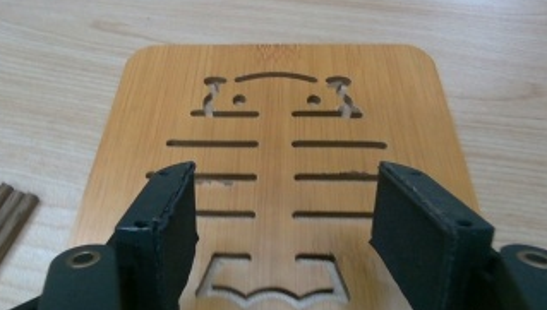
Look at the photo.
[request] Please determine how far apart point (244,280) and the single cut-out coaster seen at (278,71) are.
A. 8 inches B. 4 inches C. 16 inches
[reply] B
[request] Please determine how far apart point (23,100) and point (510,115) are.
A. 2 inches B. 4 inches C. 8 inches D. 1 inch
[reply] C
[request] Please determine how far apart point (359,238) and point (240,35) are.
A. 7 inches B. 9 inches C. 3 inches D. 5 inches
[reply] D
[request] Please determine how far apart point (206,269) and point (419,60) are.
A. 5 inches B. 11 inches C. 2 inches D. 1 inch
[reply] A
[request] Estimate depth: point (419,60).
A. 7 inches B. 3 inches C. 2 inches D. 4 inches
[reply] A
